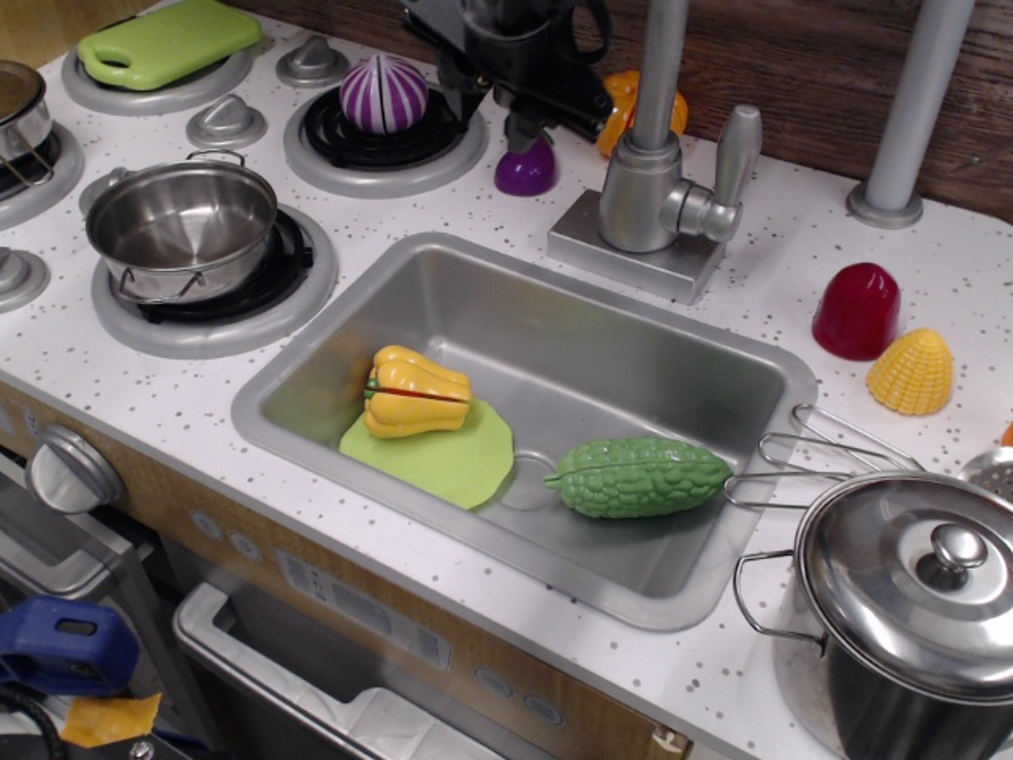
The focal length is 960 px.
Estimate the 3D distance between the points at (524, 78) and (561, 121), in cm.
3.4
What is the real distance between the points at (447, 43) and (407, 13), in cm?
2.4
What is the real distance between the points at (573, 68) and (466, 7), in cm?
6.4
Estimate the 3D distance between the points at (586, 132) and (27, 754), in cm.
30.8
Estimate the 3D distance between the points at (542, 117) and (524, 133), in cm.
2.0
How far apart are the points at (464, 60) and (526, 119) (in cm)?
3.7
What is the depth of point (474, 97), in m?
0.457
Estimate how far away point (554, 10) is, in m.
0.335
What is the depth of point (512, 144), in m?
0.454
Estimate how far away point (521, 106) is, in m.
0.415
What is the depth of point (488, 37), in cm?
35.3
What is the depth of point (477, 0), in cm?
35.3
